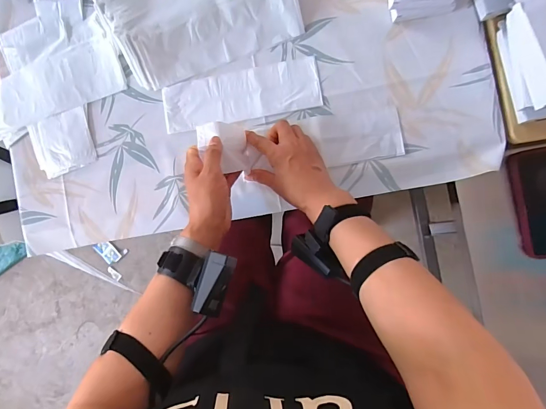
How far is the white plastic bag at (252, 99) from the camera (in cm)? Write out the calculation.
Edges: (164, 111), (320, 81)
True size ≈ 25.3 cm
Size in the image = √((320 - 164)² + (111 - 81)²) = 159 px
Focal length ≈ 350 px
Depth = focal length · true size / size in the image = 350 · 25.3 / 159 = 55.7 cm
